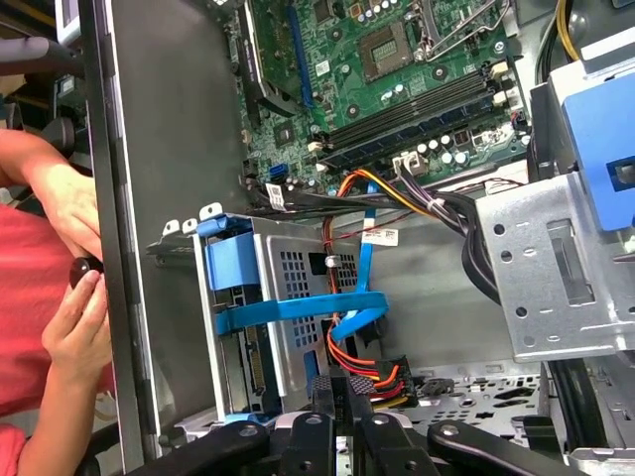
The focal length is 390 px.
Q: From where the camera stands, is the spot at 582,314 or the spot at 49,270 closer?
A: the spot at 582,314
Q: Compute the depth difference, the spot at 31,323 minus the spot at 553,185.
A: ~18.6 in
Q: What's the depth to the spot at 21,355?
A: ~23.4 in
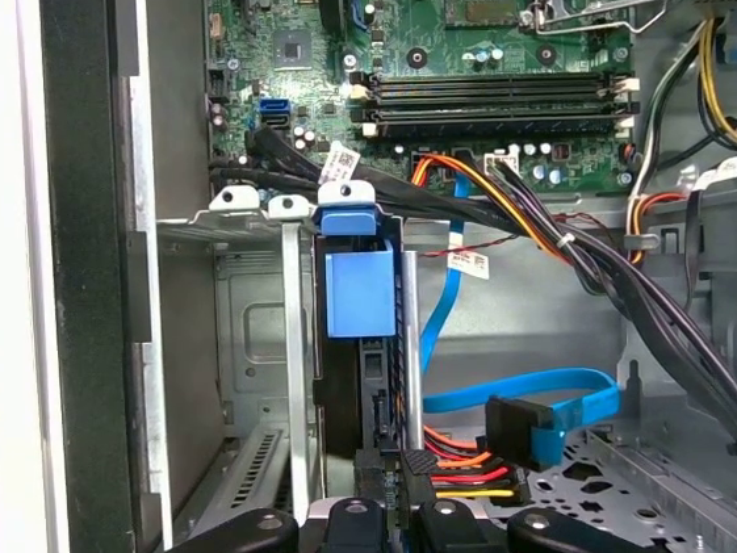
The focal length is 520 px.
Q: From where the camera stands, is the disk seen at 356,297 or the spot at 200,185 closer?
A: the disk seen at 356,297
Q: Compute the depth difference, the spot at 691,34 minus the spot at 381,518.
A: ~7.9 in
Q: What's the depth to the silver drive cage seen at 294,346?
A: ~6.5 in
